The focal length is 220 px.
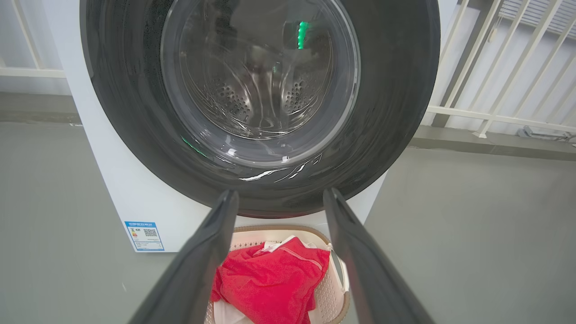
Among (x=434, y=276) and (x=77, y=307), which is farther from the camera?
(x=434, y=276)

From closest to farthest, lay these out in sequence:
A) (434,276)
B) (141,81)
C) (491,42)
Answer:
(141,81) < (434,276) < (491,42)

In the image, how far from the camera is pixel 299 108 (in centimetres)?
39.8

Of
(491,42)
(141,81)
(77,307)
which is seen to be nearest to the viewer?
(141,81)

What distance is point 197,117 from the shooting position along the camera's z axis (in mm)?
381

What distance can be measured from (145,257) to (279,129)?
1.527 ft

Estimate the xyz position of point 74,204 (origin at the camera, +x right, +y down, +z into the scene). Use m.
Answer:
(-0.641, 0.139, 0.621)

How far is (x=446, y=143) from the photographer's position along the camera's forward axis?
4.342 feet

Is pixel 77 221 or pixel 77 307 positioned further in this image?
pixel 77 221

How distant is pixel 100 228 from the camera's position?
0.58m

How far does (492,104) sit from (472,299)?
1.43m

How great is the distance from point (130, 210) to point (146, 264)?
0.544 feet

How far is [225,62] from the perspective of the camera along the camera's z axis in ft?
1.16

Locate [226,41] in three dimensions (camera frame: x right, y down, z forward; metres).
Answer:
(-0.096, -0.179, 0.332)

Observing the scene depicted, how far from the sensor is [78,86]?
304 mm

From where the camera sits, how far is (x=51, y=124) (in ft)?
2.99

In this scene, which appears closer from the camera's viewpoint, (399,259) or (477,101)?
(399,259)

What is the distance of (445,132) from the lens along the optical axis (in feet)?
4.65

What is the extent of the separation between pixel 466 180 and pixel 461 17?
2.851 ft

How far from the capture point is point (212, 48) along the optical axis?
1.103 feet

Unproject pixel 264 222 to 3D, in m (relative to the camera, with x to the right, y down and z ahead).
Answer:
(-0.057, 0.152, 0.507)

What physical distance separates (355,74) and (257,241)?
1.329 ft

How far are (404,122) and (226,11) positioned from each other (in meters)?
0.31
